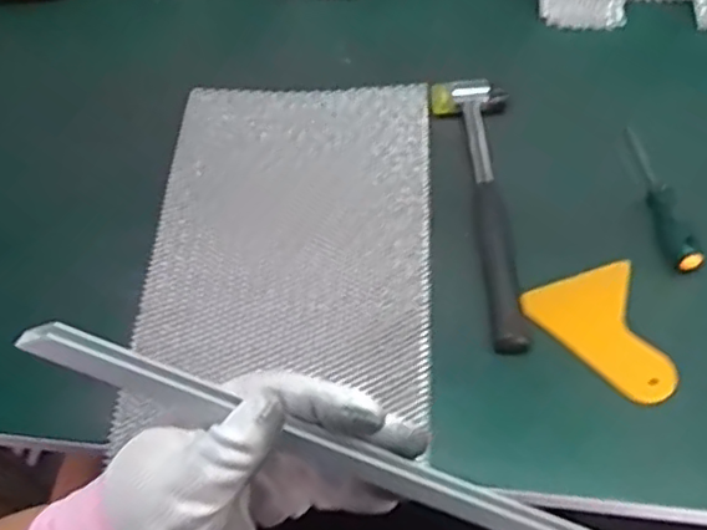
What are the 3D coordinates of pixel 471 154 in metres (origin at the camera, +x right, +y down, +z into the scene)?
(0.092, -0.086, 0.589)

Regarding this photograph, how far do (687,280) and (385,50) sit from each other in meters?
0.393

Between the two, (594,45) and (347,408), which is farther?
(594,45)

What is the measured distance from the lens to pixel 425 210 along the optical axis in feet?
1.866

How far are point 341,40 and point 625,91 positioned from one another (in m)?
0.270

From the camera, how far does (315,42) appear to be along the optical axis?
2.314 ft

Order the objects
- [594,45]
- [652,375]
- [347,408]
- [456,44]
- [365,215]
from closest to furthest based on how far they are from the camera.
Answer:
1. [347,408]
2. [652,375]
3. [365,215]
4. [594,45]
5. [456,44]

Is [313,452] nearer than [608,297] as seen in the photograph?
Yes

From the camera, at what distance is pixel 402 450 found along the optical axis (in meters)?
0.314

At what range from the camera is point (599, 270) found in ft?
1.743

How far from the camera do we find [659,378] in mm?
485

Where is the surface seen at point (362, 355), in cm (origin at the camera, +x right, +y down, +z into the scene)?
(0.6, 6.1, 50.7)

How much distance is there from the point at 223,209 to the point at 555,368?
0.900ft

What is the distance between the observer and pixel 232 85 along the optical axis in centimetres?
65.4

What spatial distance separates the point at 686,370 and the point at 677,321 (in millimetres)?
34

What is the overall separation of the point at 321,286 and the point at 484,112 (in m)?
0.201

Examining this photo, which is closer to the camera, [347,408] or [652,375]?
[347,408]

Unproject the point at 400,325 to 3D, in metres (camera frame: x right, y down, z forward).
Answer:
(0.032, 0.041, 0.518)

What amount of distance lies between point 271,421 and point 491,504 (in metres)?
0.106

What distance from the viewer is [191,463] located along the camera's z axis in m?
0.292

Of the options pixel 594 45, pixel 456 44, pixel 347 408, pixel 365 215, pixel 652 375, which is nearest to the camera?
pixel 347 408

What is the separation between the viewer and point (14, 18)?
72.2 cm

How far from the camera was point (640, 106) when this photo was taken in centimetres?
61.8
